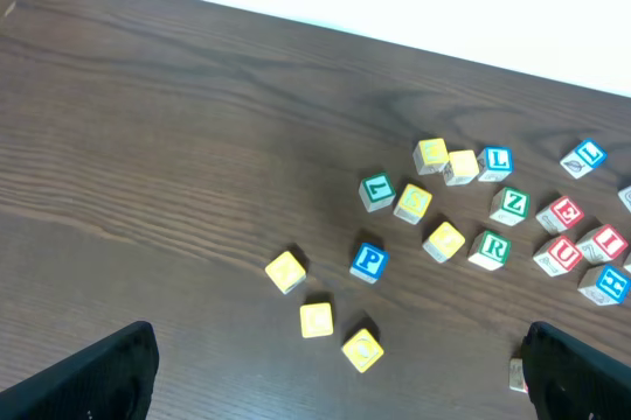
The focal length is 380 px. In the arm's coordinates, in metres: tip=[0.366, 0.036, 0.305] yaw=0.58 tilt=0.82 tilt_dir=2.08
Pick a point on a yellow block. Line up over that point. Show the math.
Yellow block: at (317, 326)
Where the gripper would land: (312, 351)
Error right in the picture ≈ 0.004 m
Error up in the picture ≈ 0.024 m
Picture right, in the arm's axes = (cos(yaw), sin(yaw)) = (cos(0.58), sin(0.58)) = (0.836, 0.548)
Picture up, in the arm's axes = (-sin(yaw), cos(yaw)) = (-0.548, 0.836)
Move = error right × picture right + error up × picture up = 0.004 × (0.836, 0.548) + 0.024 × (-0.548, 0.836) = (-0.010, 0.022) m
New position = tip + move = (0.366, 0.036) + (-0.010, 0.022) = (0.356, 0.058) m
Distance to move = √((-0.010)² + 0.022²) = 0.024 m
Lined up before the move (within 0.02 m)? 0.024 ≥ 0.02, so no
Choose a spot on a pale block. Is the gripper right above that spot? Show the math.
Pale block: at (431, 153)
Where the gripper would land: (312, 351)
Error right in the picture ≈ 0.130 m
Error up in the picture ≈ 0.216 m
Picture right, in the arm's axes = (cos(yaw), sin(yaw)) = (cos(0.58), sin(0.58)) = (0.836, 0.548)
Picture up, in the arm's axes = (-sin(yaw), cos(yaw)) = (-0.548, 0.836)
Move = error right × picture right + error up × picture up = 0.130 × (0.836, 0.548) + 0.216 × (-0.548, 0.836) = (-0.010, 0.252) m
New position = tip + move = (0.366, 0.036) + (-0.010, 0.252) = (0.356, 0.288) m
Distance to move = √((-0.010)² + 0.252²) = 0.252 m
Lined up (within 0.02 m)? 0.252 ≥ 0.02, so no
